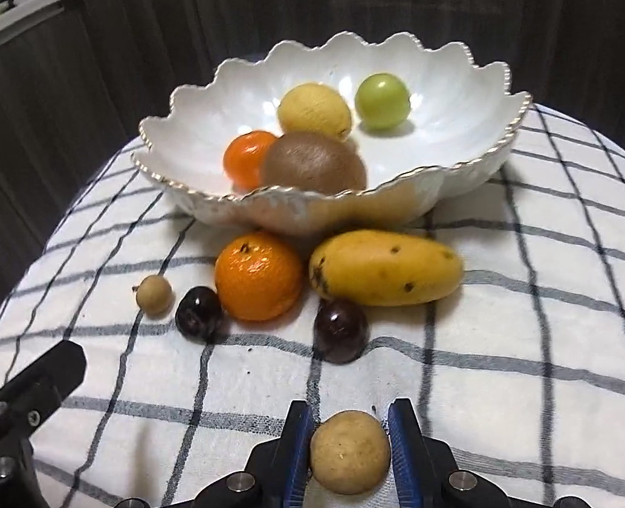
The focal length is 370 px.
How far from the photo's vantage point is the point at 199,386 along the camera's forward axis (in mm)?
176

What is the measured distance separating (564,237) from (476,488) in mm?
208

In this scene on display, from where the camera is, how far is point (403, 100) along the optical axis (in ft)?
0.919

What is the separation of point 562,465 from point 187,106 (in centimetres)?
37.4

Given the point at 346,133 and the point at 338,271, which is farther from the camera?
the point at 346,133

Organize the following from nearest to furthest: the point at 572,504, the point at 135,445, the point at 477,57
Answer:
the point at 572,504 < the point at 135,445 < the point at 477,57

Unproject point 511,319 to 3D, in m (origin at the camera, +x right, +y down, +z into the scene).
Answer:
(0.104, 0.032, 0.175)

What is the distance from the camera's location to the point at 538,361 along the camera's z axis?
154mm

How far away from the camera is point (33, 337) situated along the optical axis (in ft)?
0.728

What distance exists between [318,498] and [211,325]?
10.1cm

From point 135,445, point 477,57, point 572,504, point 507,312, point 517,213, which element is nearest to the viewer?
point 572,504

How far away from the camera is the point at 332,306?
0.566ft

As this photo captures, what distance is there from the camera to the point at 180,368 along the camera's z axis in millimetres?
186

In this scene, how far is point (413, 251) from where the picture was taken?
164 mm

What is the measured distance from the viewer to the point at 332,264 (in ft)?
0.569

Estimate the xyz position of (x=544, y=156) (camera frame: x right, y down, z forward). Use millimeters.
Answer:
(198, -94, 275)

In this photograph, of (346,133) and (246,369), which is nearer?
(246,369)

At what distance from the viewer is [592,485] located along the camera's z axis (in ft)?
0.345

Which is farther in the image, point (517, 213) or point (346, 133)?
point (346, 133)

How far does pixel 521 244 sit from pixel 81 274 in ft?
1.049

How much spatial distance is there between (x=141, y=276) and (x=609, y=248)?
0.324m

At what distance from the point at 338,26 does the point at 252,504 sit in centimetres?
83.8

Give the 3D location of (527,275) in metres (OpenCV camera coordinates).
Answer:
(0.124, 0.009, 0.193)
